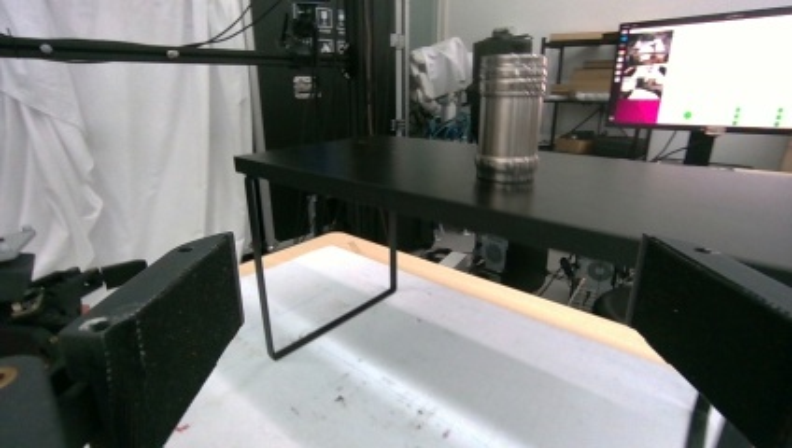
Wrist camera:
gripper opening for the metal canister: 1.5 inches
object length the metal canister: 3.0 inches
the metal canister distance to camera: 10.0 inches
